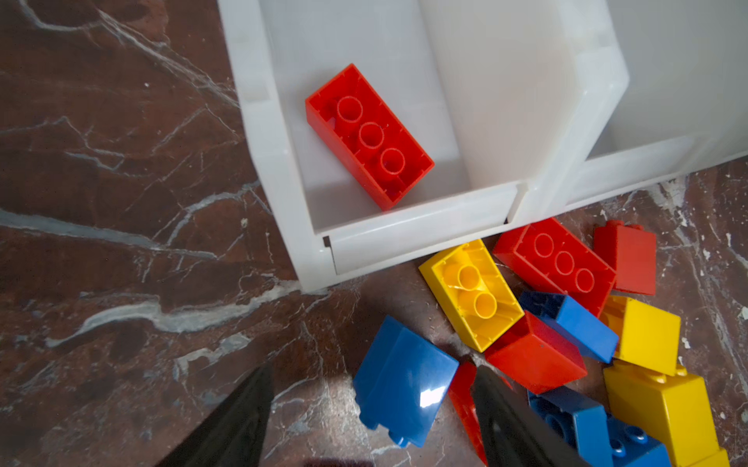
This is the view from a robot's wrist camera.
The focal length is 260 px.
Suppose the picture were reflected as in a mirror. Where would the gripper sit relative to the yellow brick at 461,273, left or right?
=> right
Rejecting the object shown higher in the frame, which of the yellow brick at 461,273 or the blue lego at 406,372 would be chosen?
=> the blue lego
